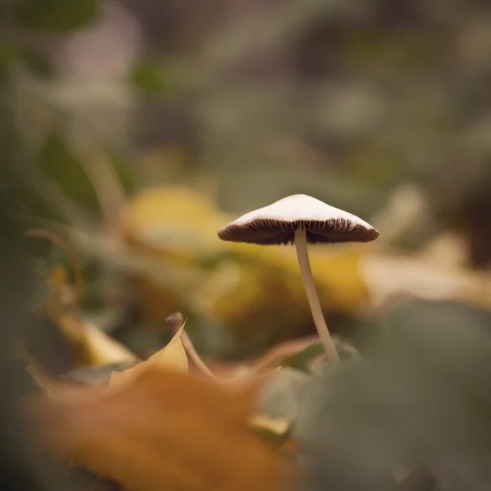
> How far does the mushroom stem near <314, 295> lie from the point of view of this shot? Roughly is fine. Spell it out.
twenty-five centimetres
> Which has the larger distance to the camera, the orange dry leaf near <161, 434> or the mushroom?
the mushroom
> When you look at this picture and think about how far things are from the camera, which would you say is nearer, the yellow leaf near <157, 359> or the fallen leaf near <93, 344>?
the yellow leaf
> From the camera's viewpoint, is the spot at pixel <261, 263> closer in than the spot at pixel <195, 421>? True or false?
false
> Give me the range from the camera to the spot at pixel <280, 255>. Roughly is fine. Spell it out.
thirty-eight centimetres
